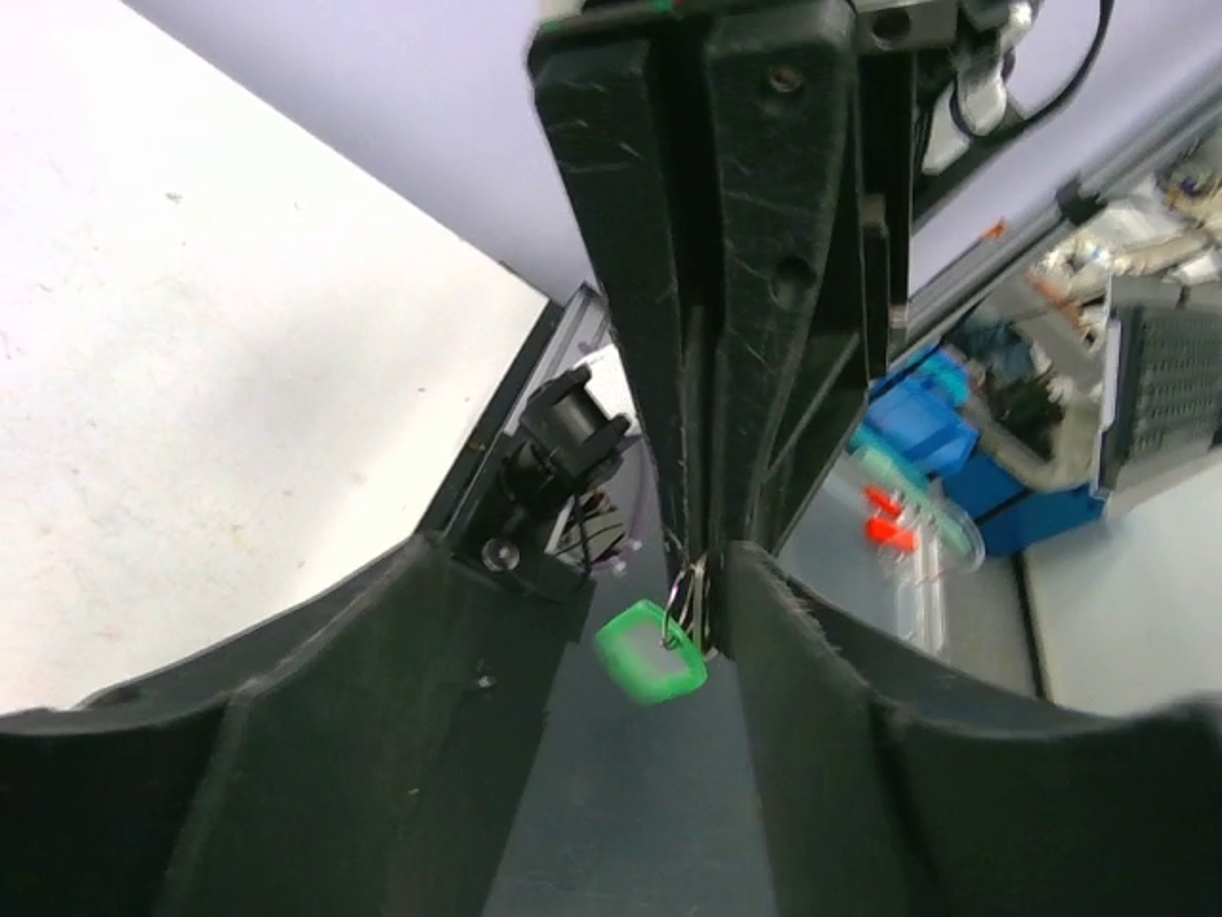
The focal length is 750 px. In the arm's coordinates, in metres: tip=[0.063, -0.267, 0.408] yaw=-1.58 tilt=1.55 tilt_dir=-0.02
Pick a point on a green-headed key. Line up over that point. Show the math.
Green-headed key: at (648, 652)
Where the gripper would land: (220, 861)
Gap right in the image: about 0.022 m
Gap up in the image: about -0.012 m (measured in the arm's xy plane; from this camera angle, the point appears above the landing spot)
Image right, in the arm's axes = (cos(yaw), sin(yaw)) = (cos(-1.58), sin(-1.58)) = (-0.009, -1.000)
Image up, in the arm's axes = (-sin(yaw), cos(yaw)) = (1.000, -0.009)
Move = gap right * image right + gap up * image up = 0.022 * (-0.009, -1.000) + (-0.012) * (1.000, -0.009) = (-0.012, -0.022) m
New position = tip + move = (0.063, -0.267) + (-0.012, -0.022) = (0.051, -0.289) m
Length of the move = sqrt((-0.012)^2 + (-0.022)^2) = 0.025 m
Lined up already (within 0.02 m)? 0.025 >= 0.02, so no
